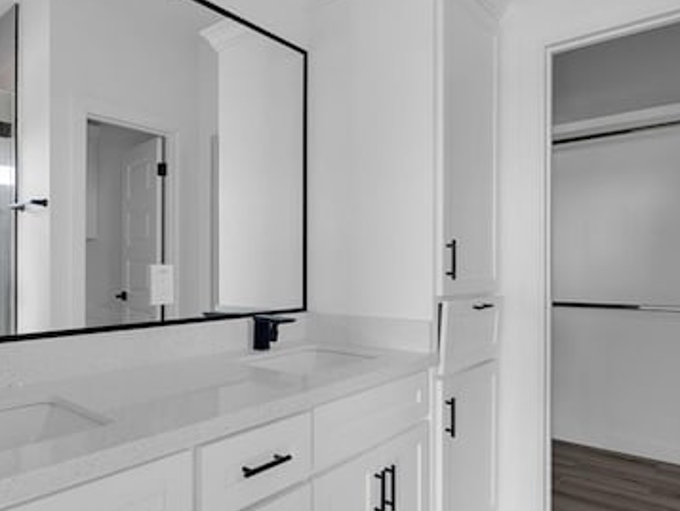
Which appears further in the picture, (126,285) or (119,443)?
(126,285)

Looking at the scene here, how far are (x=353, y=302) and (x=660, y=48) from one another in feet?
8.56

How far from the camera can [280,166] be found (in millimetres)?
2163

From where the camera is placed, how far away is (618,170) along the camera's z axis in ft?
11.8

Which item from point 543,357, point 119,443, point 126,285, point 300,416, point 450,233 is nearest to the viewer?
point 119,443

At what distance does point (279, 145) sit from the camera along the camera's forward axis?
216 cm

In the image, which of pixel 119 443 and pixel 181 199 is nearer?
pixel 119 443

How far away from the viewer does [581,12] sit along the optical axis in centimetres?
230

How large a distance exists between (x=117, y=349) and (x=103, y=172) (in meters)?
0.52

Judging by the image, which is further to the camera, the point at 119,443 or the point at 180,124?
the point at 180,124

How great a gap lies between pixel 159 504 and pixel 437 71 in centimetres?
161

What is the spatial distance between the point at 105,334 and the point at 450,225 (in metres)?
1.23

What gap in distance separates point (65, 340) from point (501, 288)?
1.80 metres

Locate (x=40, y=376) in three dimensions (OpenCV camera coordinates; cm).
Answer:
(-78, 31, 130)

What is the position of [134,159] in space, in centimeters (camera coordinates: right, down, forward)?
(-63, -29, 158)

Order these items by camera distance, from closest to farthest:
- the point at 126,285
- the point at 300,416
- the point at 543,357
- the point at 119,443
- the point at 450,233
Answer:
the point at 119,443, the point at 300,416, the point at 126,285, the point at 450,233, the point at 543,357

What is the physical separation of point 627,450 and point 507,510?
152 cm

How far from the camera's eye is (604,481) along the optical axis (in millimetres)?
3074

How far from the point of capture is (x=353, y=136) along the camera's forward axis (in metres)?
2.12

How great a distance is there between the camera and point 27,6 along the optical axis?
4.40 feet

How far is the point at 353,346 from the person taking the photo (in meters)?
2.06

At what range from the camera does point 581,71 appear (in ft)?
11.9

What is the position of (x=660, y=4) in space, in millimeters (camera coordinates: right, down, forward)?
(1171, -924, 2154)
